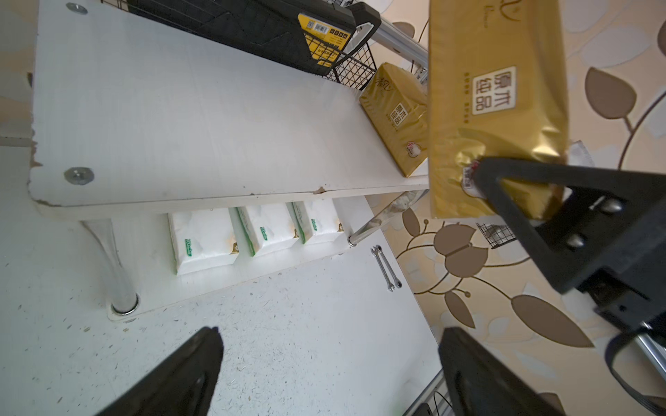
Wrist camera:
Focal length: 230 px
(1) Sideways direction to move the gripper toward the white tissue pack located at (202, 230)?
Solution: Left.
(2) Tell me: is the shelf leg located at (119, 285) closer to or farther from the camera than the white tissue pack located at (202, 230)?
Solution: Closer.
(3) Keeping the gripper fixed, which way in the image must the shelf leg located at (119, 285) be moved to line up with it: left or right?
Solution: Right.
